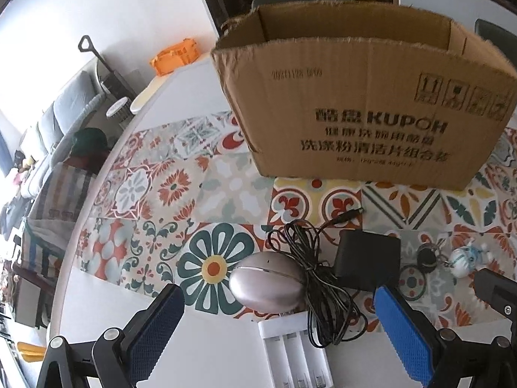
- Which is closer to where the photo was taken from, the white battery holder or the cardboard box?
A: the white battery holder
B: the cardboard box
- B
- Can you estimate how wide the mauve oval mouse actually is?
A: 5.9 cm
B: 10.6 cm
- A
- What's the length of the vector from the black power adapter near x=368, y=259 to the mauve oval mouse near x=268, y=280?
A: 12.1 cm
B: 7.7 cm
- B
